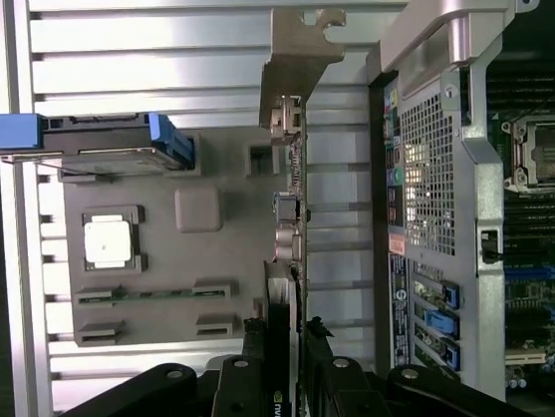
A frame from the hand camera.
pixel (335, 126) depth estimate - 16 in
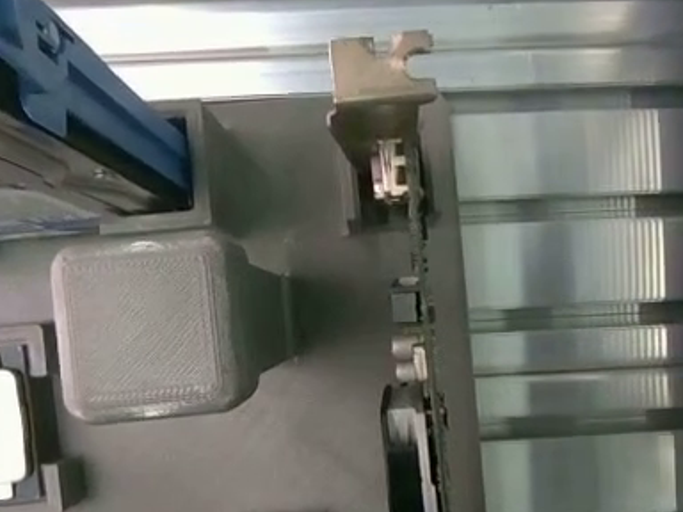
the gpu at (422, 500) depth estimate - 7 in
